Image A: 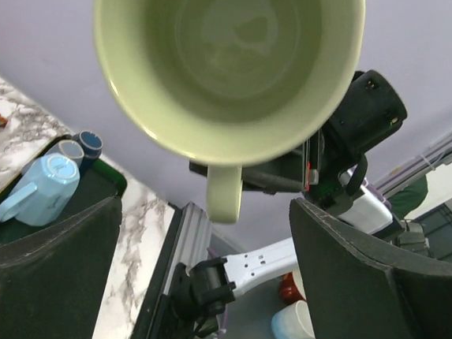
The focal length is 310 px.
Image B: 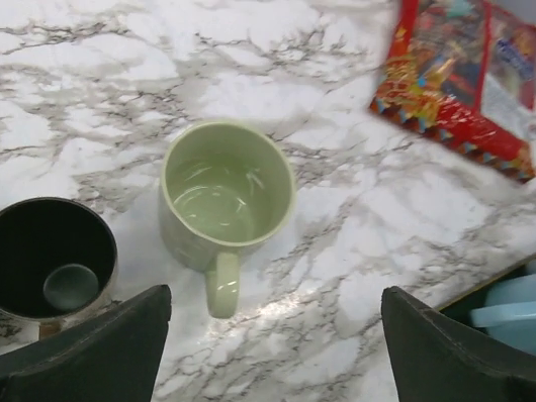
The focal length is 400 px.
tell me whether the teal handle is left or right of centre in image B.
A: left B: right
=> B
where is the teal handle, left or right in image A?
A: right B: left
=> B
